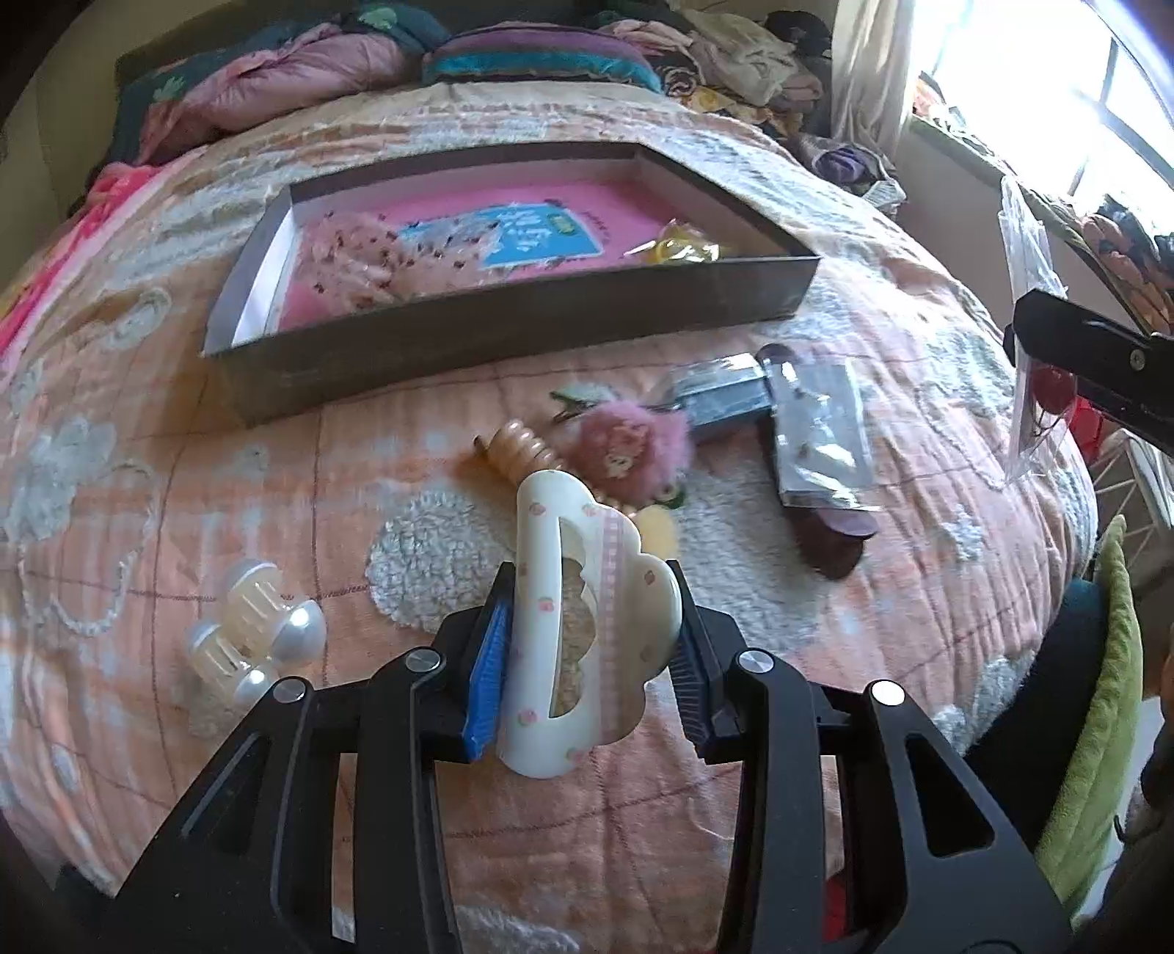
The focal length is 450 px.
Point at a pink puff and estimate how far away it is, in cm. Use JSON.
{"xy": [629, 452], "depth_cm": 14.5}
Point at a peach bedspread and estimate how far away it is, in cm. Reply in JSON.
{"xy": [955, 594], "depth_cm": 15.0}
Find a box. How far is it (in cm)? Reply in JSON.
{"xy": [287, 359], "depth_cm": 13.9}
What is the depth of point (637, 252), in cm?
24.7
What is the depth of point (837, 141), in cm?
115.5
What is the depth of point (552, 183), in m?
0.32
